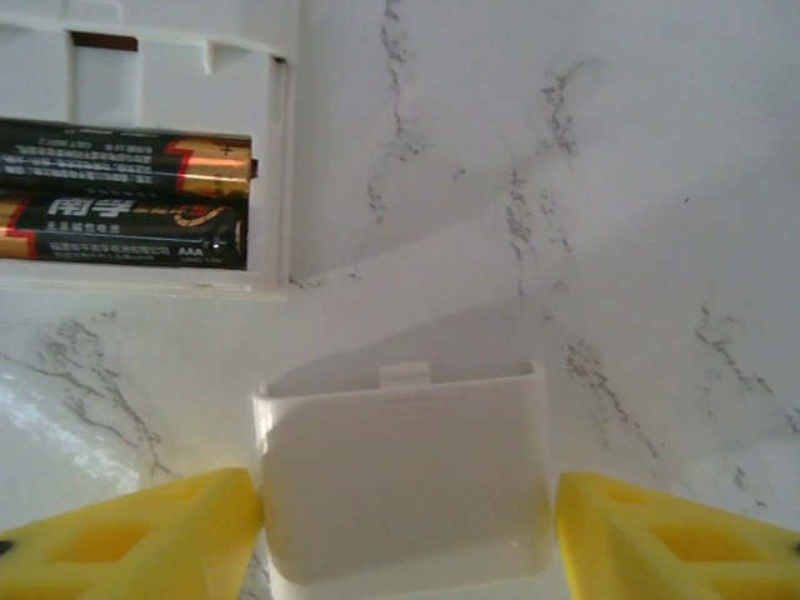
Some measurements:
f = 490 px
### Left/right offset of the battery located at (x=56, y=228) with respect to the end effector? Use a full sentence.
Centering the tool tip on the battery located at (x=56, y=228) calls for a sideways translation of 2.1 inches left.

